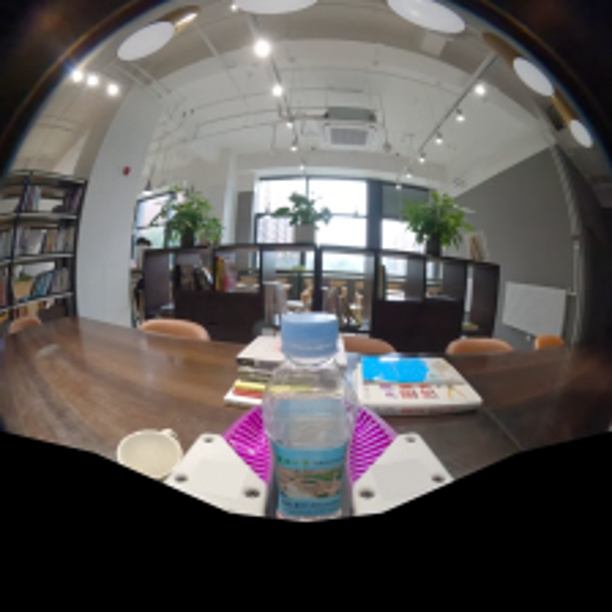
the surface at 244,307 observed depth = 1.6 m
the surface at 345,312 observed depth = 1.7 m
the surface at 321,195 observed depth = 5.8 m
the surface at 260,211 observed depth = 6.1 m
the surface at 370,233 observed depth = 5.8 m
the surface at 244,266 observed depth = 5.9 m
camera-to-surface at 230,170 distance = 5.3 m
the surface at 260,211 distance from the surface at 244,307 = 5.2 m
